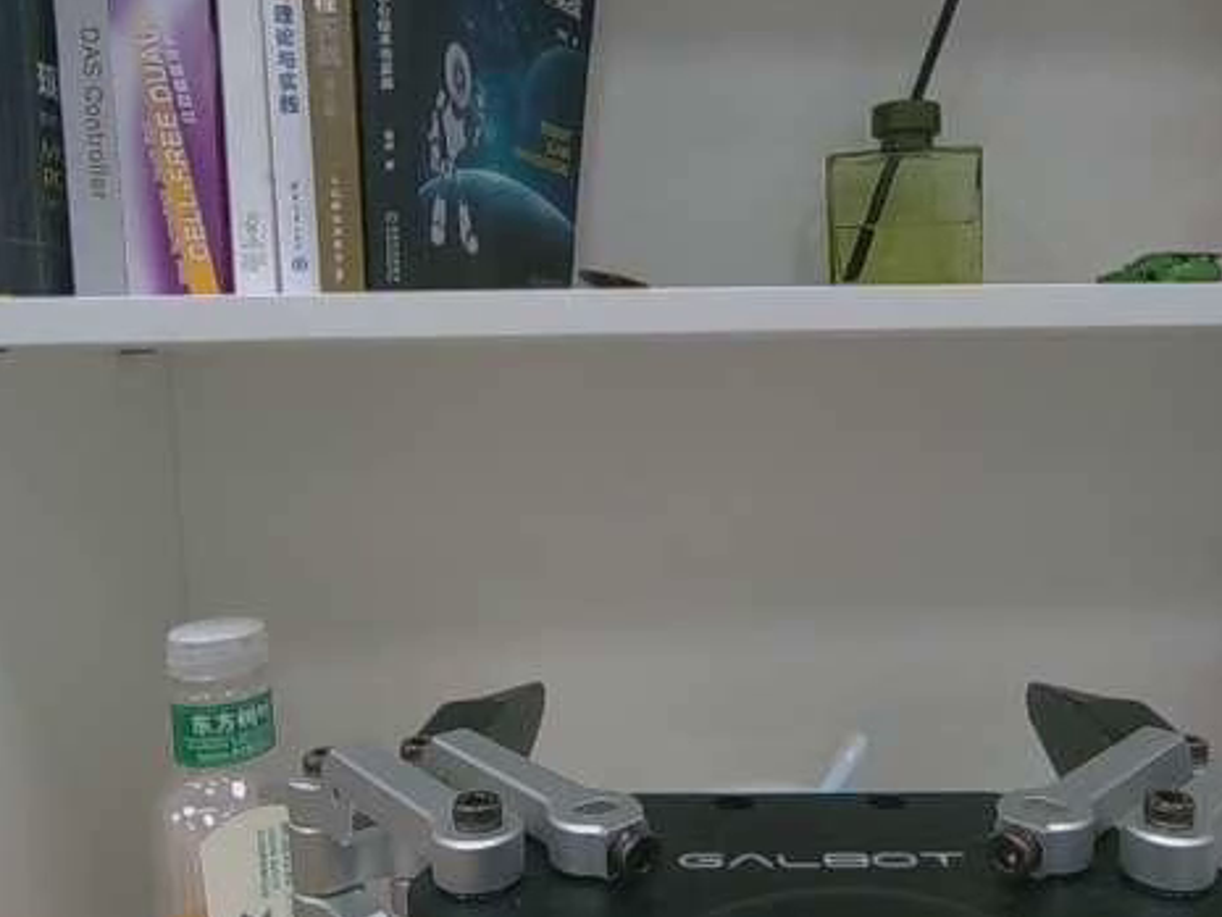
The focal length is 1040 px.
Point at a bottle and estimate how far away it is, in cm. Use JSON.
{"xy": [926, 240], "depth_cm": 59.7}
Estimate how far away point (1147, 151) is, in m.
0.673
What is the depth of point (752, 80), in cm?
64.1
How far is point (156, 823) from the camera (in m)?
0.423
